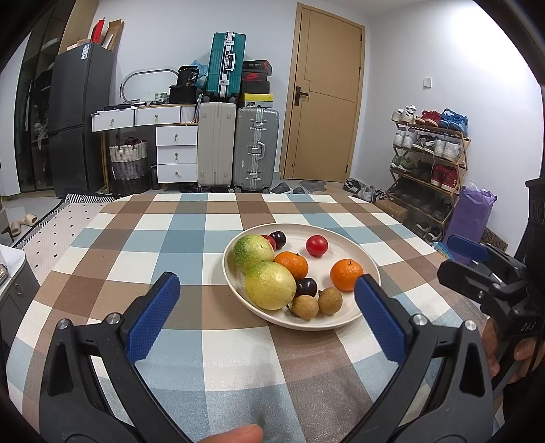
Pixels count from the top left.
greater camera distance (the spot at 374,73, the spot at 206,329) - The spot at 374,73
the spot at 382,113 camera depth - 2.1m
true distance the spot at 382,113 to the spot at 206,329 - 2.8m
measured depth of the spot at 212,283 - 0.3m
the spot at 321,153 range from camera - 2.6m
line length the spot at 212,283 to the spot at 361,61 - 3.1m
